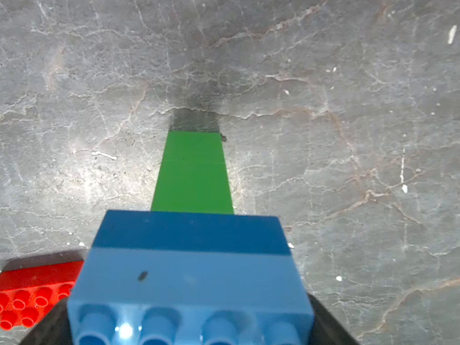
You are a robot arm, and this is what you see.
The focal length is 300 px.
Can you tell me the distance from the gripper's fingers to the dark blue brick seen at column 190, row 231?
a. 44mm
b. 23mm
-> b.
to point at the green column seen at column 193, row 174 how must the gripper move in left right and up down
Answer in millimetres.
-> right: 1mm, up: 11mm
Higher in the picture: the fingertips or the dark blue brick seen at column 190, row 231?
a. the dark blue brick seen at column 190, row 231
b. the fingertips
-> a.
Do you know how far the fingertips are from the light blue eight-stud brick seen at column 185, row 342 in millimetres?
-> 16mm
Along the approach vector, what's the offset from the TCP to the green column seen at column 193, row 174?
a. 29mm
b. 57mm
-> b.
